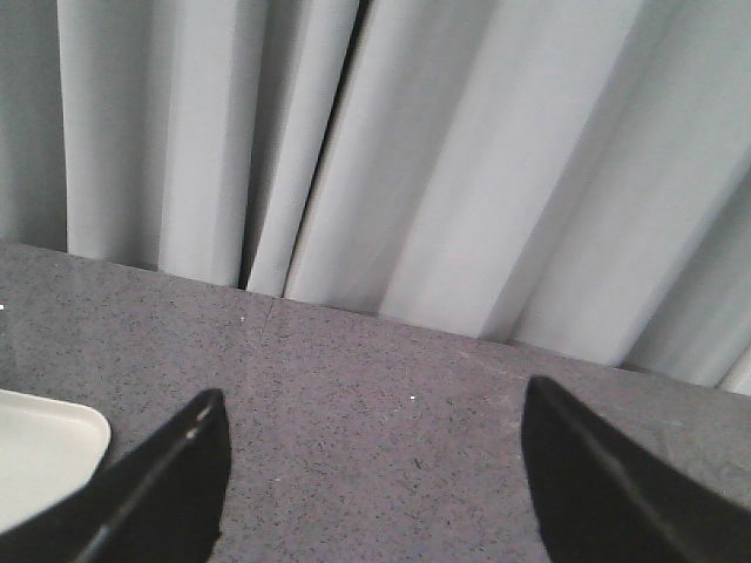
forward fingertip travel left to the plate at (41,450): 0.261m
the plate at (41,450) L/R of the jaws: left
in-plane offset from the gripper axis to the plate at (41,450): left: 0.253m / down: 0.211m
